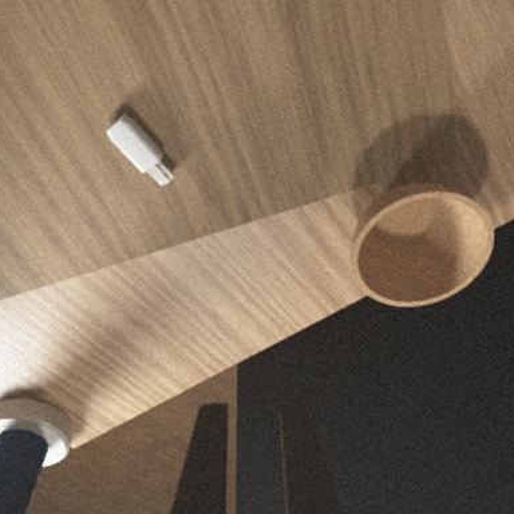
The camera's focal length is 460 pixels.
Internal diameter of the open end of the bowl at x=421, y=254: 3.3 inches
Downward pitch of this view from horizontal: 54 deg
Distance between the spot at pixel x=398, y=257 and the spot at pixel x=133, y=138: 8.2 inches
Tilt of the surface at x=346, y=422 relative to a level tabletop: 90 deg
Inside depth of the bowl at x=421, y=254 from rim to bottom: 1.8 inches
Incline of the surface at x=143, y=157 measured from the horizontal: 0 deg
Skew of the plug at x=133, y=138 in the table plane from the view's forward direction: 34 deg
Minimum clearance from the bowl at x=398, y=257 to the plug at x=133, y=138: 5.0 inches
